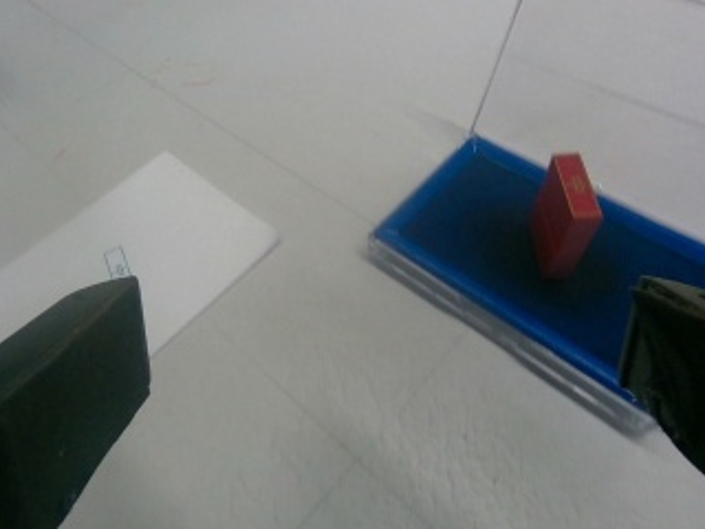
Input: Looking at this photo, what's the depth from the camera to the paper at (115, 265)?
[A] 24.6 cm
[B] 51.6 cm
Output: [A] 24.6 cm
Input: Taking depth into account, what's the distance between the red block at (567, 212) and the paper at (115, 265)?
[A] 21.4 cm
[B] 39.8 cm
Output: [A] 21.4 cm
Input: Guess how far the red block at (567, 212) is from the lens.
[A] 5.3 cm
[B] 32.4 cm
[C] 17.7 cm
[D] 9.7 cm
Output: [C] 17.7 cm
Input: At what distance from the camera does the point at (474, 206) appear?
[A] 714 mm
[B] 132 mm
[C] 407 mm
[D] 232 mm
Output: [D] 232 mm
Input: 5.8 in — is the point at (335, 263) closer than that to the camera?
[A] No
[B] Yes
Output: [A] No
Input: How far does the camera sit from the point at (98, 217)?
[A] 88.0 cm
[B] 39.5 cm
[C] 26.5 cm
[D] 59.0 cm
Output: [C] 26.5 cm
